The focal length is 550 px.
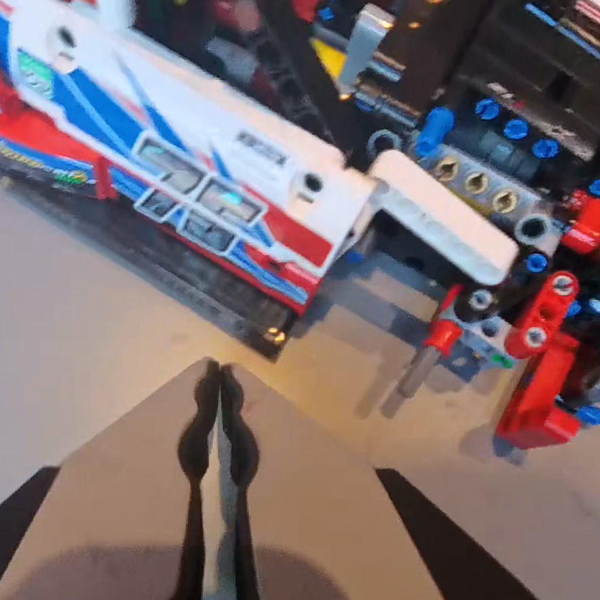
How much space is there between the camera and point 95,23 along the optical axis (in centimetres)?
12.9

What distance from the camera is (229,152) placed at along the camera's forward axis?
12.8cm

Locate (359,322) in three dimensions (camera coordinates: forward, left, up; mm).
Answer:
(169, -16, -9)

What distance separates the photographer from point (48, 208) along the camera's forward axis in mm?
159

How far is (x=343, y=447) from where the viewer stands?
99 mm

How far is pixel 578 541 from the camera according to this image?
0.512ft

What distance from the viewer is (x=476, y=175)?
0.484 ft

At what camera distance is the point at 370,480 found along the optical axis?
3.58 inches

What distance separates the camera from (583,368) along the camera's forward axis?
6.34 inches

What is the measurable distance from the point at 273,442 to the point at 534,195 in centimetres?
9.1

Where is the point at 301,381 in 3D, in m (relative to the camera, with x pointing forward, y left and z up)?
(0.159, 0.000, -0.025)

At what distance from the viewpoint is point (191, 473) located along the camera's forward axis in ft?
0.329

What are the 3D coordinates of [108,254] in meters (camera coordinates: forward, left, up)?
(0.162, 0.057, 0.012)
